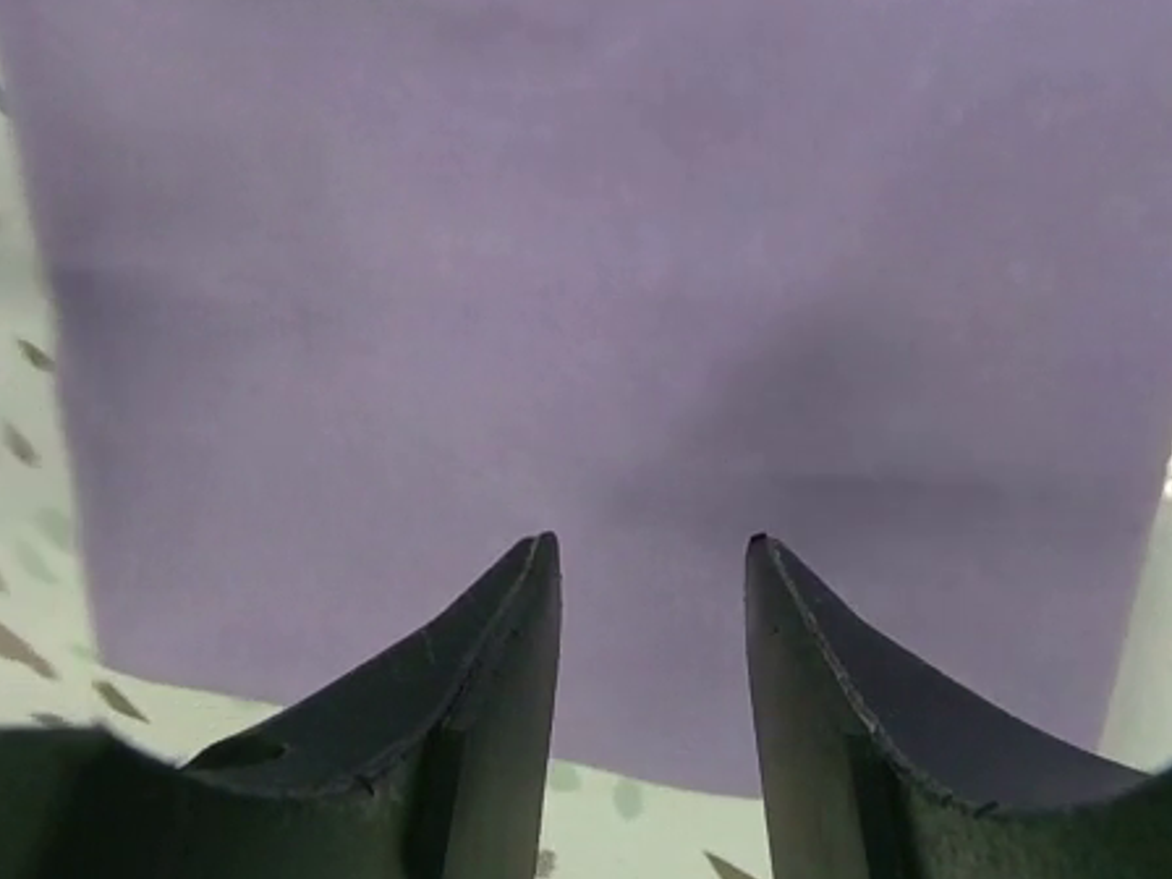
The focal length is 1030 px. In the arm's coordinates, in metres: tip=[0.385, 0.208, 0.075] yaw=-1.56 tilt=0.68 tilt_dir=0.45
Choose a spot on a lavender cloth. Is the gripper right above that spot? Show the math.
Lavender cloth: pixel (652, 176)
Where the gripper would land: (753, 452)
Error right in the image ≈ -0.019 m
Error up in the image ≈ 0.053 m
Image right, in the arm's axes = (cos(yaw), sin(yaw)) = (cos(-1.56), sin(-1.56)) = (0.011, -1.000)
Image up, in the arm's axes = (-sin(yaw), cos(yaw)) = (1.000, 0.011)
Move = error right × image right + error up × image up = -0.019 × (0.011, -1.000) + 0.053 × (1.000, 0.011) = (0.053, 0.020) m
New position = tip + move = (0.385, 0.208) + (0.053, 0.020) = (0.438, 0.228) m
Length of the move = √(0.053² + 0.020²) = 0.057 m
Lined up (within 0.02 m)? 0.057 ≥ 0.02, so no
